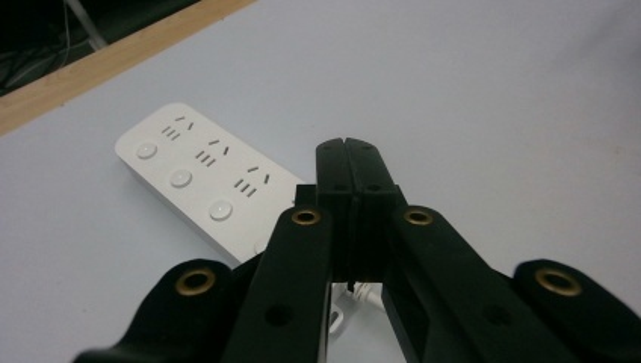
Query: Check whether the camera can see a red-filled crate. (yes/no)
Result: no
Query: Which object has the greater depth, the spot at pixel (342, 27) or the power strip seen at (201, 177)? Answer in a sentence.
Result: Out of the spot at pixel (342, 27) and the power strip seen at (201, 177), the one further from the camera is the spot at pixel (342, 27).
